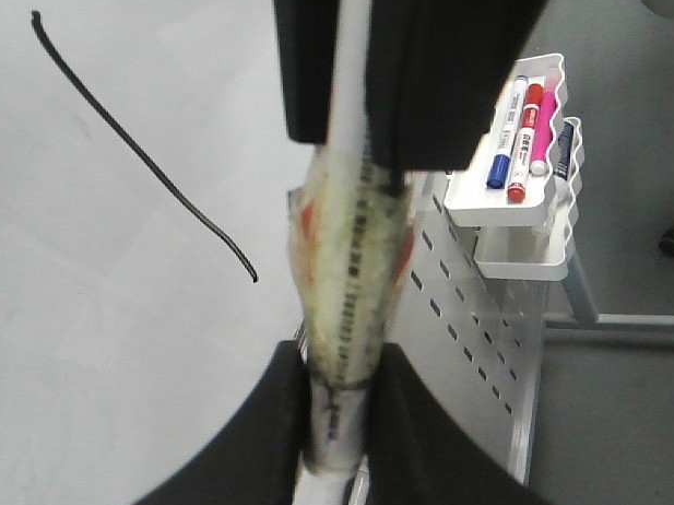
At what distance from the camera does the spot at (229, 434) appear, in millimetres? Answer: 79 mm
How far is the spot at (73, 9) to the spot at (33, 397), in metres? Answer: 0.139 m
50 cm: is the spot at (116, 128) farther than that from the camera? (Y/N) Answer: N
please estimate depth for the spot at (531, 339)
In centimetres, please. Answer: 67.6 cm
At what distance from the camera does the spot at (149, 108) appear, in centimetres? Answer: 22.4 cm
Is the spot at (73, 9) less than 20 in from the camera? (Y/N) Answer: Y
